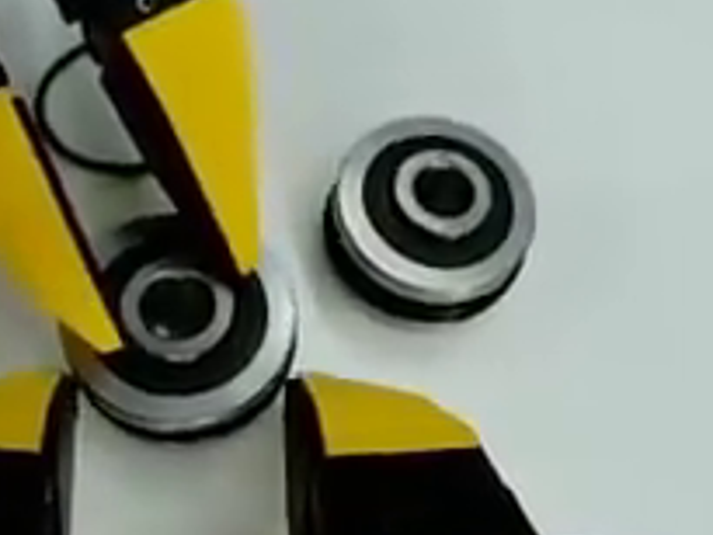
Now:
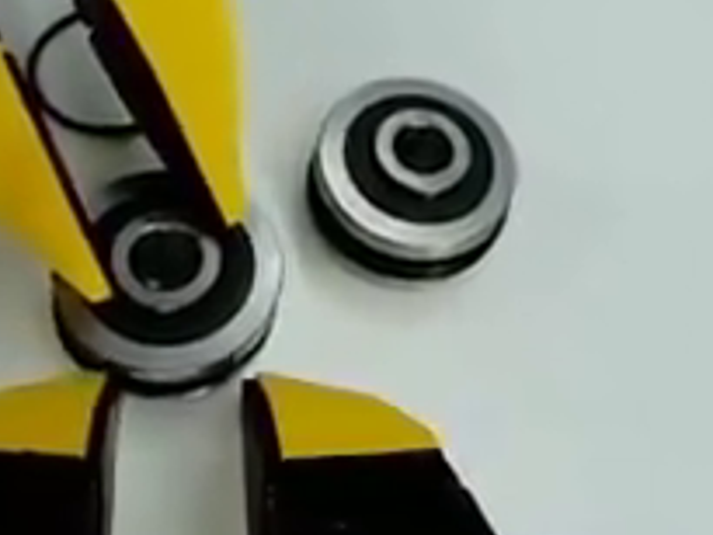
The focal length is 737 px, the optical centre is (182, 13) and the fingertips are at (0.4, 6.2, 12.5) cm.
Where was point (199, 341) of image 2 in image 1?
[212, 391]
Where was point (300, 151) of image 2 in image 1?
[318, 193]
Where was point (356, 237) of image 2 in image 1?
[375, 281]
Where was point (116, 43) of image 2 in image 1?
[128, 85]
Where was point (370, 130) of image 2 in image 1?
[389, 171]
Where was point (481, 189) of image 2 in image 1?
[501, 233]
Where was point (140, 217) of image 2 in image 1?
[151, 263]
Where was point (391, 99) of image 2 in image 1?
[410, 139]
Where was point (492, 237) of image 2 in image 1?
[509, 281]
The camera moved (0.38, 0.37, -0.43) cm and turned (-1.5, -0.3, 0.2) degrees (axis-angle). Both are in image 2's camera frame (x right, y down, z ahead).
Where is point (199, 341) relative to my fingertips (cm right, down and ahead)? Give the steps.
Match in image 1: (212, 391)
Lens distortion: too large to triangulate
Estimated depth ≈ 11.7 cm
Right of the camera ≈ 0.3 cm
Down from the camera ≈ 5.6 cm
From the fingertips = (right, down, depth) − fingertips = (0.3, 5.6, 11.7) − (0.4, 6.2, 12.5) = (-0.1, -0.6, -0.8) cm
Between the fingers? yes
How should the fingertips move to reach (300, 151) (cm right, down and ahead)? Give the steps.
Match in image 1: (318, 193)
Lens distortion: small
Without the rotation = (318, 193) rotated by (1.5, 0.3, -0.2) degrees = (322, 172)
Disparity in x = 322 − 300 = 22 px
Pixels from centre = 322 − 182 = 140 px
Depth = (focal length × move right − pixels from centre × move ahead) / disparity = (737 × 0.38 − 140 × (-0.43)) / 22 = (280.06 − (-60.2)) / 22 = 340.26 / 22 = 15.5 cm
Right of the camera = (x − centre x) × depth / focal length = (300 − 182) × 15.5 / 737 = 2.5 cm
Down from the camera = (y − centre y) × depth / focal length = (151 − 13) × 15.5 / 737 = 2.9 cm
From the fingertips = (right, down, depth) − fingertips = (2.5, 2.9, 15.5) − (0.4, 6.2, 12.5) = (2.1, -3.3, 3.0) cm
Between the fingers? no
